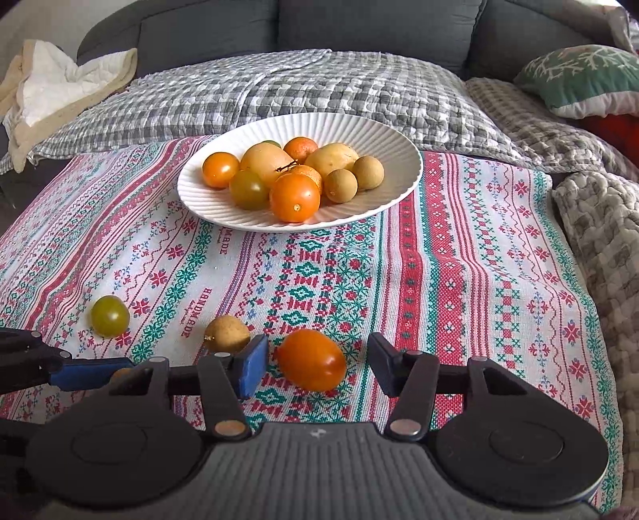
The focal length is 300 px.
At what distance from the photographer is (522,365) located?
0.455ft

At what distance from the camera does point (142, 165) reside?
335mm

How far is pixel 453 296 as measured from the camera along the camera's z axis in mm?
174

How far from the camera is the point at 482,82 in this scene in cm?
52.1

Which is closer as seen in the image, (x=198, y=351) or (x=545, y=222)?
(x=198, y=351)

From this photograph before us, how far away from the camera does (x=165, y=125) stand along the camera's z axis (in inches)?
14.19

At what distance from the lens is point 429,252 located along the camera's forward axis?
0.679 ft

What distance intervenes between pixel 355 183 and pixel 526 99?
1.674 ft

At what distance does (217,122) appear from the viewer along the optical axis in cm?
34.7

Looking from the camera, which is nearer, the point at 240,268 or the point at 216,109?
the point at 240,268

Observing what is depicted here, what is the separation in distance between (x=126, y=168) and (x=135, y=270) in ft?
0.772

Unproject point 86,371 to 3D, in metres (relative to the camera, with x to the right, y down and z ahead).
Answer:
(-0.123, 0.053, 0.116)

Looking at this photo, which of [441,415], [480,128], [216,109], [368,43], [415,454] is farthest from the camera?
[368,43]

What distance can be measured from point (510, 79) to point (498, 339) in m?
0.737

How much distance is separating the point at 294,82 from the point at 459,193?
0.886 ft

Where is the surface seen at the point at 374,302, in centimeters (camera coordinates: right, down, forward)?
(3.5, 1.9, 17.8)

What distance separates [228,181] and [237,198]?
29 mm

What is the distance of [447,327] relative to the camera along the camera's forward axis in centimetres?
16.4

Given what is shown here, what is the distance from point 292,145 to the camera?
0.832ft

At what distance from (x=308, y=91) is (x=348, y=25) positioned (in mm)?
482

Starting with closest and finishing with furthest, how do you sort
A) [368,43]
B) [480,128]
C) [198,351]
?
[198,351]
[480,128]
[368,43]

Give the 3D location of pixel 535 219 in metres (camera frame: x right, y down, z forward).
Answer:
(0.210, -0.050, 0.226)

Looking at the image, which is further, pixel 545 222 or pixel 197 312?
pixel 545 222
